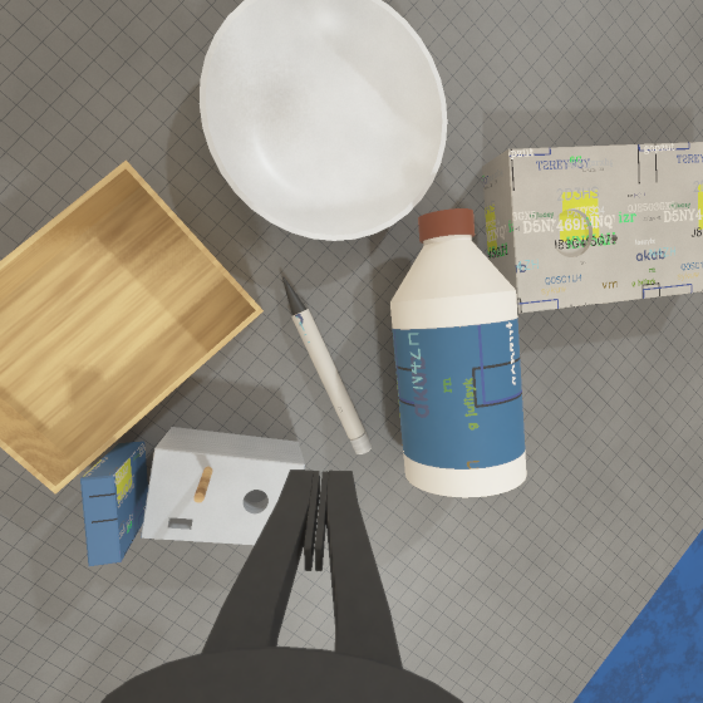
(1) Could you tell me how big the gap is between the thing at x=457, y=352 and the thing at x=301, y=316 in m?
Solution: 0.020
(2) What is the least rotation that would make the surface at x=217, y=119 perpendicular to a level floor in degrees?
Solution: 40
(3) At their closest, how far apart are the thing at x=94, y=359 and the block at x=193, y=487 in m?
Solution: 0.015
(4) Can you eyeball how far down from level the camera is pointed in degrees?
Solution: 77
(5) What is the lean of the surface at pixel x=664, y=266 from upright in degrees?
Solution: 90
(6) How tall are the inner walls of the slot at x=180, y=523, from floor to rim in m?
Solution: 0.005
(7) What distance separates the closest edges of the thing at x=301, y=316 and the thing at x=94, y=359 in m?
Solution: 0.015
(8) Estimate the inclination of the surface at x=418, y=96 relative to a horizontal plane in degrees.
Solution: 45
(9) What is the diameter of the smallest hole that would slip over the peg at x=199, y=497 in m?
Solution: 0.004
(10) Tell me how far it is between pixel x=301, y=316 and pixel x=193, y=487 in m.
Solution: 0.107
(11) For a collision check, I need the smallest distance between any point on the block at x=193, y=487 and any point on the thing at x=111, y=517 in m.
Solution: 0.005
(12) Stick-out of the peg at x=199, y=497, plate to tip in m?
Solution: 0.033
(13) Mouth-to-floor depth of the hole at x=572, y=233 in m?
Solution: 0.003
